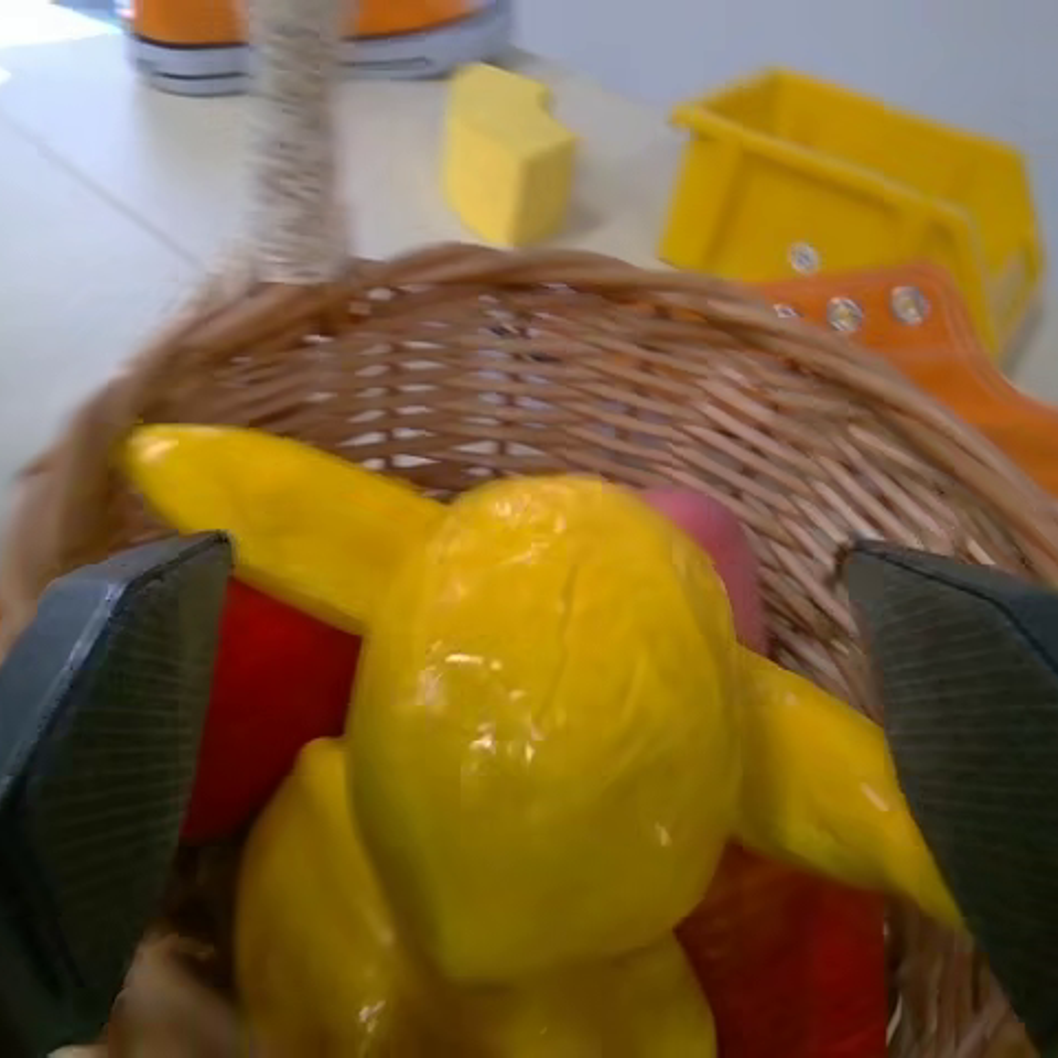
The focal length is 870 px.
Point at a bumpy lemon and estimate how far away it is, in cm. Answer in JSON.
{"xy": [545, 715], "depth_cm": 9.9}
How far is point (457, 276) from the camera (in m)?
0.22
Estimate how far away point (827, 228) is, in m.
0.39
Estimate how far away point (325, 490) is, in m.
0.16
